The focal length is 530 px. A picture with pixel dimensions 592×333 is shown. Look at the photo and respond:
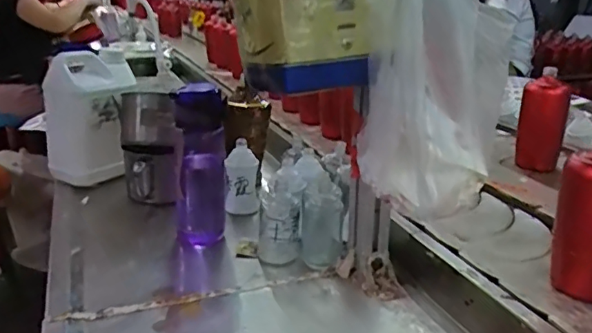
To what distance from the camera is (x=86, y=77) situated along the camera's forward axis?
897 mm

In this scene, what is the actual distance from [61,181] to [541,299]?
0.782 meters

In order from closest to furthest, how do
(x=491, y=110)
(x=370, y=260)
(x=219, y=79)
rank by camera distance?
(x=491, y=110) < (x=370, y=260) < (x=219, y=79)

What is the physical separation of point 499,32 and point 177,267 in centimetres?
50.3

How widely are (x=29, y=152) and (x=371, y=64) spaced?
161.4 centimetres

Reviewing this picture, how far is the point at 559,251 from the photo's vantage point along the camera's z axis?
0.610 meters

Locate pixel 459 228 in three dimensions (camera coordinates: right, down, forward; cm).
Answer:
(23.9, 9.0, 76.8)

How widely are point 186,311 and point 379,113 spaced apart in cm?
32.0

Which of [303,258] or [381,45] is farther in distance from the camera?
[303,258]

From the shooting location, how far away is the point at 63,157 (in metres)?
0.919

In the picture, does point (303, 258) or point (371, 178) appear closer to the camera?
point (371, 178)

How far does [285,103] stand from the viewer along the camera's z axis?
131.8 cm

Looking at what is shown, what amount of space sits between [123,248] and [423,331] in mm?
478

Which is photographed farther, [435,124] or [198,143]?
[198,143]

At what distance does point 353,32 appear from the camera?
0.522 m

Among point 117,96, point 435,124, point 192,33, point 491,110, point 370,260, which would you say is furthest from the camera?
point 192,33

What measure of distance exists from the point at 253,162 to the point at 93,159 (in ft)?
1.019

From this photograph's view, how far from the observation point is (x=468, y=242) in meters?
0.729

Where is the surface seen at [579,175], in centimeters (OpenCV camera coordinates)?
(30.7, 1.0, 56.9)

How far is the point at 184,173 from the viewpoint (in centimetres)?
70.7

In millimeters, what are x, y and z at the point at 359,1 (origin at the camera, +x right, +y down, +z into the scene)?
(61, -159, 506)

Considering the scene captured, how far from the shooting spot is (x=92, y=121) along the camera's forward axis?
2.880 feet

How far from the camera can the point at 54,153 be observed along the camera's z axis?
0.909m
